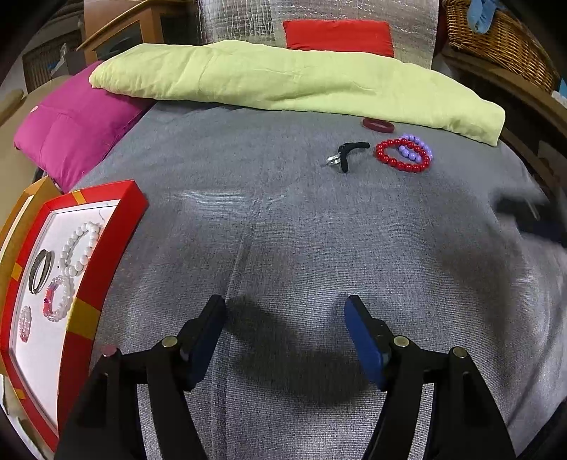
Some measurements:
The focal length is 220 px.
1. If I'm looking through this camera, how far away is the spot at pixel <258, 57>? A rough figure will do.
253 millimetres
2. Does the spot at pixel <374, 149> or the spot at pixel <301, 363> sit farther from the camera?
the spot at pixel <374, 149>
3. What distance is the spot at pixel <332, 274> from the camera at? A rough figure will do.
136 millimetres
